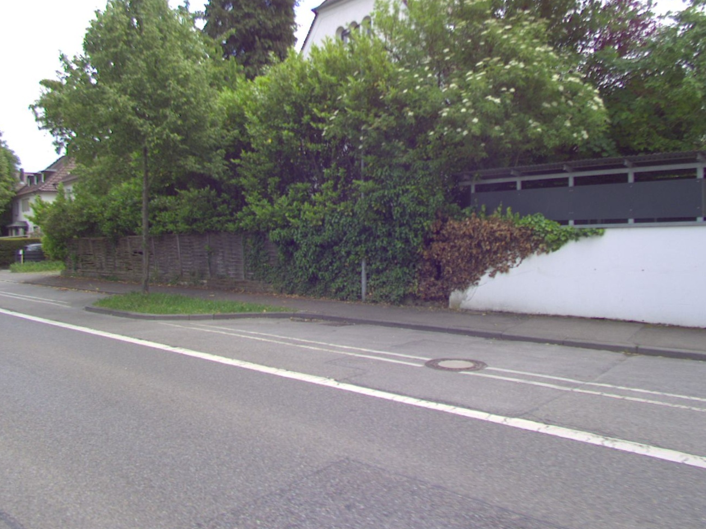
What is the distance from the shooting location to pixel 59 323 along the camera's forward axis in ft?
37.0

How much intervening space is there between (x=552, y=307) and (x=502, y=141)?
309 cm

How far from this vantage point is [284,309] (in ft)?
39.7

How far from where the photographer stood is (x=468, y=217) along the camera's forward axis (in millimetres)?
11068

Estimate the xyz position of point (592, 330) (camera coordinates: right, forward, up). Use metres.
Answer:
(3.83, 8.82, -1.01)

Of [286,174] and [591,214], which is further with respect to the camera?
[286,174]

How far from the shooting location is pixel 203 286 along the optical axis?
688 inches

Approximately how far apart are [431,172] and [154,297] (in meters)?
8.01

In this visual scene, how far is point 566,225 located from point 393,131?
3813 mm

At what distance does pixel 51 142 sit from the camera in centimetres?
2246

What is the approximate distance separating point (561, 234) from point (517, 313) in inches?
66.9

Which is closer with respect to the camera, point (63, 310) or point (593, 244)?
point (593, 244)

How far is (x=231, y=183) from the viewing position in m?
16.1

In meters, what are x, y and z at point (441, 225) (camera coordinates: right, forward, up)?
(1.82, 11.19, 0.78)

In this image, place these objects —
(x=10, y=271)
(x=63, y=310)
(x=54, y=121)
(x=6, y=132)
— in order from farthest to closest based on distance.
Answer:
(x=6, y=132), (x=10, y=271), (x=54, y=121), (x=63, y=310)

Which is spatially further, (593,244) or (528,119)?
(528,119)

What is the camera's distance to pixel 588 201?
9.76 m

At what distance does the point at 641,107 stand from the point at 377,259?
711 cm

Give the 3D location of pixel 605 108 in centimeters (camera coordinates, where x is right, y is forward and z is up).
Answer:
(459, 981, 275)

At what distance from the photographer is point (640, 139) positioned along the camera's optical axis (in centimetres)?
1388

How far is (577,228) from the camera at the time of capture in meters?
9.61

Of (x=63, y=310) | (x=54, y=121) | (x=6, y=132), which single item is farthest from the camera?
(x=6, y=132)

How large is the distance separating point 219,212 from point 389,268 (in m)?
6.35
